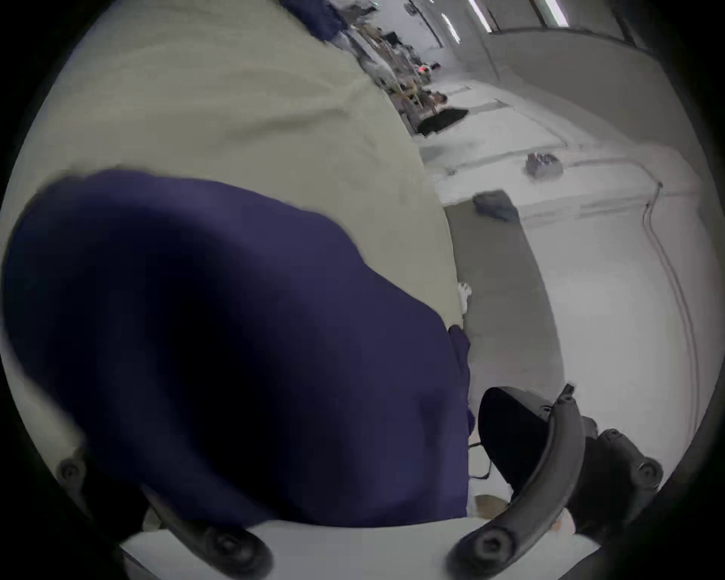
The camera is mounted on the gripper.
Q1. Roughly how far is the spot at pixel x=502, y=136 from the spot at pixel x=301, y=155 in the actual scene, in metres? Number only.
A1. 3.549

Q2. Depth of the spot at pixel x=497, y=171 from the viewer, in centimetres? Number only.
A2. 188.1

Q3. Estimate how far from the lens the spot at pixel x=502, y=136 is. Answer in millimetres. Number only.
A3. 2126

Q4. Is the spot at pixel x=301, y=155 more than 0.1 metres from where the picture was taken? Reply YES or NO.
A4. YES

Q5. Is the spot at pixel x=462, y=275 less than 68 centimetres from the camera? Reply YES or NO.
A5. NO

